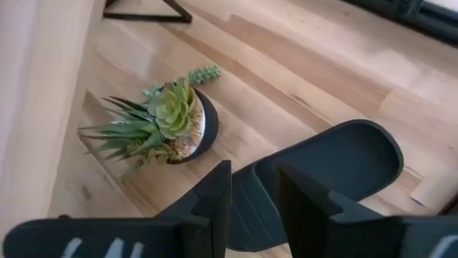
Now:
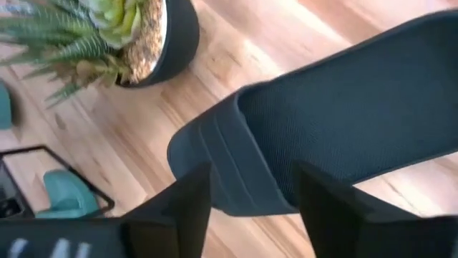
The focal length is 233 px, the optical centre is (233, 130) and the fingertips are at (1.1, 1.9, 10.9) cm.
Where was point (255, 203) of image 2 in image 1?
[270, 236]
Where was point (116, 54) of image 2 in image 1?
[168, 142]
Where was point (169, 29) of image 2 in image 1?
[205, 126]
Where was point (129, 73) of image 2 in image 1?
[175, 154]
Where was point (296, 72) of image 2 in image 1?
[285, 151]
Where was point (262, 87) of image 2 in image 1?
[266, 159]
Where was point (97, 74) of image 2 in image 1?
[156, 155]
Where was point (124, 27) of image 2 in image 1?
[179, 127]
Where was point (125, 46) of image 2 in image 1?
[175, 138]
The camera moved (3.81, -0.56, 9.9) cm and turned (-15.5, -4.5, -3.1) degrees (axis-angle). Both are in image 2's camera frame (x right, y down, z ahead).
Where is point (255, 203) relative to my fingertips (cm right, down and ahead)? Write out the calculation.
In image 1: (270, 236)
Lens distortion: small
With the camera's turn undone = (270, 236) rotated by (15.5, 4.5, 3.1) degrees = (282, 170)
Shift in y = 170 - 203 = -33 px
Pixels from centre = 170 - 130 = 40 px
Depth = (focal length × move down - pixels from centre × move ahead) / shift = (233 × (-0.56) - 40 × 9.9) / (-33) = (-130.48 - 396) / (-33) = -526.48 / (-33) = 16.0 cm
Right of the camera = (x - centre x) × depth / focal length = (255 - 233) × 16.0 / 233 = 1.5 cm
Down from the camera = (y - centre y) × depth / focal length = (203 - 130) × 16.0 / 233 = 5.0 cm
Offset = (right, down, depth) - fingertips = (1.5, 5.0, 16.0) - (1.1, 1.9, 10.9) = (0.4, 3.1, 5.1) cm
Between the fingers? no
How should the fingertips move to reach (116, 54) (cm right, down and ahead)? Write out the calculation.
In image 1: (168, 142)
Lens distortion: small
With the camera's turn undone = (168, 142) rotated by (15.5, 4.5, 3.1) degrees = (187, 75)
Shift in x = 187 - 116 = 71 px
Pixels from centre = 187 - 233 = -46 px
Depth = (focal length × move right - pixels from centre × move ahead) / shift = (233 × 3.81 - (-46) × 9.9) / 71 = (887.73 - (-455.4)) / 71 = 1343.13 / 71 = 18.9 cm
Right of the camera = (x - centre x) × depth / focal length = (116 - 233) × 18.9 / 233 = -9.5 cm
Down from the camera = (y - centre y) × depth / focal length = (54 - 130) × 18.9 / 233 = -6.2 cm
Offset = (right, down, depth) - fingertips = (-9.5, -6.2, 18.9) - (1.1, 1.9, 10.9) = (-10.6, -8.1, 8.0) cm
Between the fingers? no
